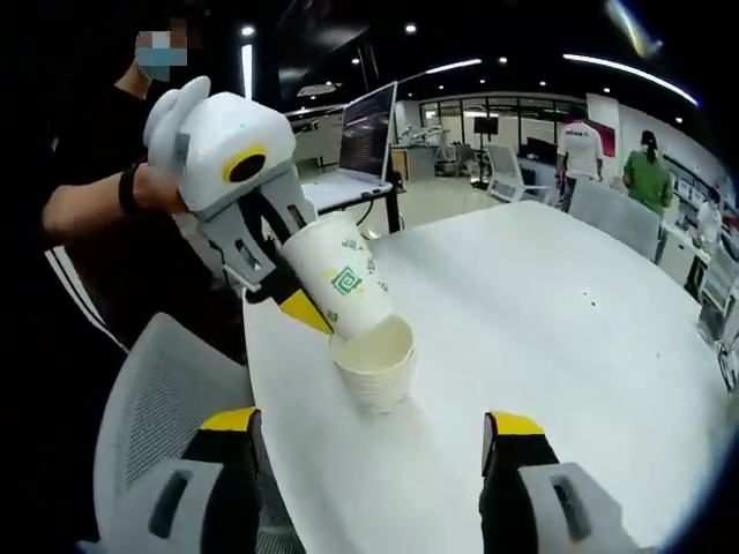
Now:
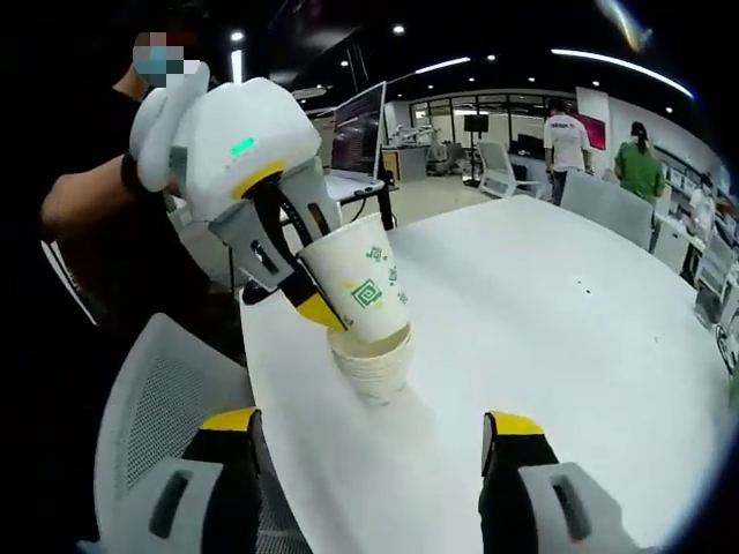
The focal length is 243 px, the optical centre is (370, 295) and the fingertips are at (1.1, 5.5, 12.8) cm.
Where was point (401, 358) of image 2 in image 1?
[401, 372]
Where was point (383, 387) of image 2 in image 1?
[384, 398]
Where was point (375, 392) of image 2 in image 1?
[376, 403]
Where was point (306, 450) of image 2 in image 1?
[305, 454]
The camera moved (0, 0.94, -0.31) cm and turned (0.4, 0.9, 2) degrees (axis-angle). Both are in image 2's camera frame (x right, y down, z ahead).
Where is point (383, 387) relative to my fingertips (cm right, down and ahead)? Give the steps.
In image 1: (384, 398)
Lens distortion: too large to triangulate
Estimated depth ≈ 21.2 cm
Right of the camera ≈ 1.2 cm
Down from the camera ≈ 8.4 cm
From the fingertips = (right, down, depth) − fingertips = (1.2, 8.4, 21.2) − (1.1, 5.5, 12.8) = (0.1, 2.9, 8.4) cm
Between the fingers? no
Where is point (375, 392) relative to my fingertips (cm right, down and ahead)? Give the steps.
In image 1: (376, 403)
Lens distortion: too large to triangulate
Estimated depth ≈ 21.9 cm
Right of the camera ≈ 0.5 cm
Down from the camera ≈ 9.3 cm
From the fingertips = (right, down, depth) − fingertips = (0.5, 9.3, 21.9) − (1.1, 5.5, 12.8) = (-0.6, 3.8, 9.1) cm
Between the fingers? no
